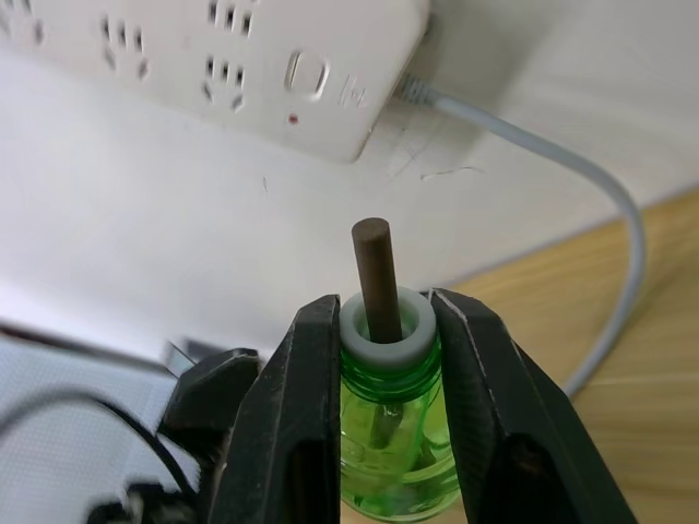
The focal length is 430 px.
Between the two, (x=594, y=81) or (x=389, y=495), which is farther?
(x=594, y=81)

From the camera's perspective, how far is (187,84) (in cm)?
18.9

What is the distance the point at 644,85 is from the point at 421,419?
0.658 ft

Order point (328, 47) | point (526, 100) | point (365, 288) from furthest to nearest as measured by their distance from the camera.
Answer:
1. point (526, 100)
2. point (328, 47)
3. point (365, 288)

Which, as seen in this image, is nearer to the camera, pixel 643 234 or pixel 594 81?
pixel 594 81

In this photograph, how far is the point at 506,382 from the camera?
0.217 feet

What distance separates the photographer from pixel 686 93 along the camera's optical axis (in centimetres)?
19.8

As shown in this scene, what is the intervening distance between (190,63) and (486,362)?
0.570 feet

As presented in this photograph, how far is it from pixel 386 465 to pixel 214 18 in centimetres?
16.4

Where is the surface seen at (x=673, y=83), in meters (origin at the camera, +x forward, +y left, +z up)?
(0.194, -0.150, 0.081)

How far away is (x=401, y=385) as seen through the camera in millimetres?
86

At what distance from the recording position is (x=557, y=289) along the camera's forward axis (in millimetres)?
311

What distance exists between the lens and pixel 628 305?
0.26 m

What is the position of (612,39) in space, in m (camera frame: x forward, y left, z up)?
(0.180, -0.112, 0.094)

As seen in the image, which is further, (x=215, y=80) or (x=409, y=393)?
(x=215, y=80)

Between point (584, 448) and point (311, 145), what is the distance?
0.18 meters

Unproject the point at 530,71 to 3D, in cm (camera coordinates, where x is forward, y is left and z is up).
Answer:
(19.8, -8.5, 8.8)

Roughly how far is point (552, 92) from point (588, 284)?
14.3 centimetres

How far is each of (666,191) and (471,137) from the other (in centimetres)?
12.7

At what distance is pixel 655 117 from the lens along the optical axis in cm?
21.2

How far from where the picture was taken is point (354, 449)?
0.307 feet

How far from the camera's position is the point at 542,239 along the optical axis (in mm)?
329

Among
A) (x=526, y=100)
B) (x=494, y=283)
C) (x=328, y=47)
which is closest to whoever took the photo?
(x=328, y=47)
